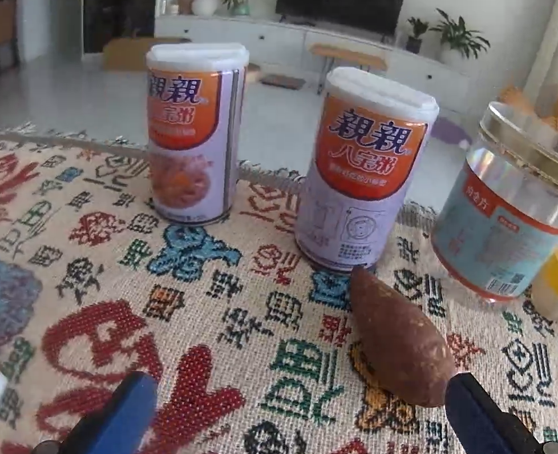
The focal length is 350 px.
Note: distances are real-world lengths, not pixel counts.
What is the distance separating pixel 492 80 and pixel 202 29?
211.9 cm

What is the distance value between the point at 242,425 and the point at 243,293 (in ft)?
0.266

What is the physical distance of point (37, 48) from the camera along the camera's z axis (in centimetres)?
292.9

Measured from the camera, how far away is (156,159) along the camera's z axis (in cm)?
22.0

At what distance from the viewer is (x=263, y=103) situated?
6.330 feet

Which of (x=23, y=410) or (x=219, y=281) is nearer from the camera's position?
(x=23, y=410)

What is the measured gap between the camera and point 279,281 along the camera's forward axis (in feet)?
0.698

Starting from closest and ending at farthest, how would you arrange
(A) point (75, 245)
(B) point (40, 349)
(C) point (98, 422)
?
(C) point (98, 422) < (B) point (40, 349) < (A) point (75, 245)

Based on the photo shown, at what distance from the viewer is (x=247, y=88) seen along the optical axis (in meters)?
2.114

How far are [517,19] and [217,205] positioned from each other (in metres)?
2.753

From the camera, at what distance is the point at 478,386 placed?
84 mm

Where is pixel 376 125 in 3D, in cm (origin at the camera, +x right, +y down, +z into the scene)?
(4.7, -5.1, 16.5)

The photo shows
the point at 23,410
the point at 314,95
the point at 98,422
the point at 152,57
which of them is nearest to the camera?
the point at 98,422

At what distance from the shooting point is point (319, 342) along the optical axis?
7.31 inches

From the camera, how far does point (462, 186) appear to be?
8.14 inches

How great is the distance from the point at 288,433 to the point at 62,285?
0.160 m

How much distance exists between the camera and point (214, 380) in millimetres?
159

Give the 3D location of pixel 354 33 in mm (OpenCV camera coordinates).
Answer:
(505, -1384, 2194)

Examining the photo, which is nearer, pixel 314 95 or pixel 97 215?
pixel 97 215

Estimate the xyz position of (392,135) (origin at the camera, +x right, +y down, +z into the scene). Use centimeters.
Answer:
(5.5, -4.7, 16.5)

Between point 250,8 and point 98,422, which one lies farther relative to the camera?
point 250,8

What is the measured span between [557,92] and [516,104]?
0.696 meters

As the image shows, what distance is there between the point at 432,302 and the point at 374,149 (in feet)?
0.375
